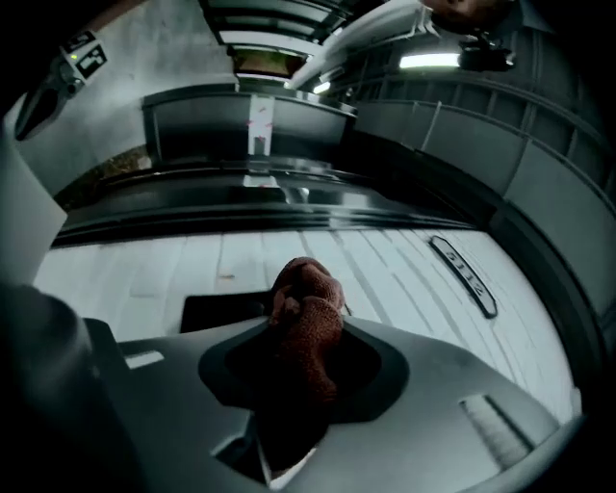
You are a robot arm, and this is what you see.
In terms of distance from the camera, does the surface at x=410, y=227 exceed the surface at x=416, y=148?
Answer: no
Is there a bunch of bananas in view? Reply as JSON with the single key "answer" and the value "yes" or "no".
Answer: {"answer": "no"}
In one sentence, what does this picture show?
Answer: A fisheye view shows a fuzzy reddish-brown object at the gripper, above a white surface with dark lines and a small dark label, with grey panels and bright lights beyond.
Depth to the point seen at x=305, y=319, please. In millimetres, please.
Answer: 79 mm
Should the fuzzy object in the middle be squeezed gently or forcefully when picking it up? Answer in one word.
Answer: Gently
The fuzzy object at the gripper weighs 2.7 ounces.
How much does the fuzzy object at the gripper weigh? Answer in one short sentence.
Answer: It weighs 2.7 ounces.
